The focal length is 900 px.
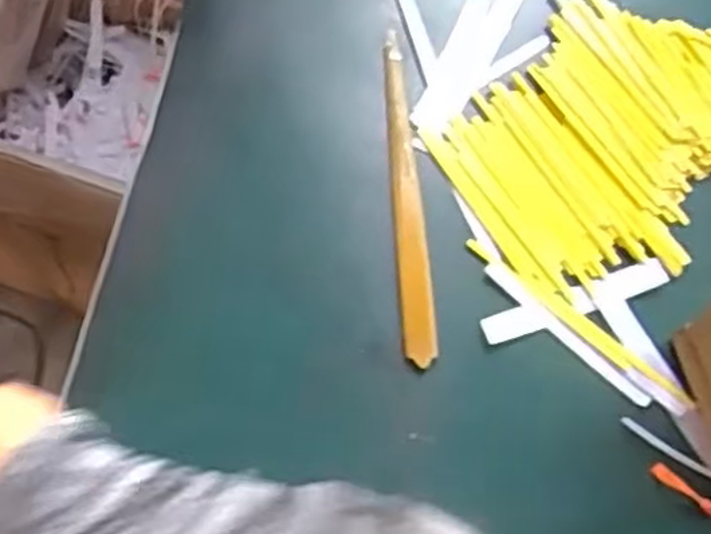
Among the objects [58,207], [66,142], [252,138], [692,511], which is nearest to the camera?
[692,511]

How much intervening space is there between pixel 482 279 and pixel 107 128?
722 millimetres

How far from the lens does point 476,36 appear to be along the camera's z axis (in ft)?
1.845

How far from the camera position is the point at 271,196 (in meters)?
0.495

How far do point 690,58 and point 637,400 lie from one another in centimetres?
22.7

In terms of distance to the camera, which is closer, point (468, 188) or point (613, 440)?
point (613, 440)

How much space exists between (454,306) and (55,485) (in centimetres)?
27.4

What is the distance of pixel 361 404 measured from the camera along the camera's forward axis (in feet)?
1.543

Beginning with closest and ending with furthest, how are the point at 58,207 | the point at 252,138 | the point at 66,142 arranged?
the point at 252,138 → the point at 58,207 → the point at 66,142

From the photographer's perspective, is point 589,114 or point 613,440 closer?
point 613,440

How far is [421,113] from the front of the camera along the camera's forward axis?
0.539m

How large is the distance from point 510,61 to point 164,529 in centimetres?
40.0

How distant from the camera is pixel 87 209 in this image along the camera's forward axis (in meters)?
0.841

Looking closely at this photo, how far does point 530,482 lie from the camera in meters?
0.458

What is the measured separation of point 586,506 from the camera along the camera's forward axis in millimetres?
455

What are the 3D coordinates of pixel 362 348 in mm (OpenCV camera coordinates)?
(4, 43, 479)

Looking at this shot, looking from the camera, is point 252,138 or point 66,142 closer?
point 252,138

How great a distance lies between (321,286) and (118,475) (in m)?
0.229

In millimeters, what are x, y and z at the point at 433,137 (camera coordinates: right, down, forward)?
(47, -77, 537)

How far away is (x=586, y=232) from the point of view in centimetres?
51.5

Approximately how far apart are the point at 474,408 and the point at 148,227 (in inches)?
7.78

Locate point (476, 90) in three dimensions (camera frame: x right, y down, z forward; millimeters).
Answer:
(74, -107, 548)

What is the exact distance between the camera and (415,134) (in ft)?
1.753
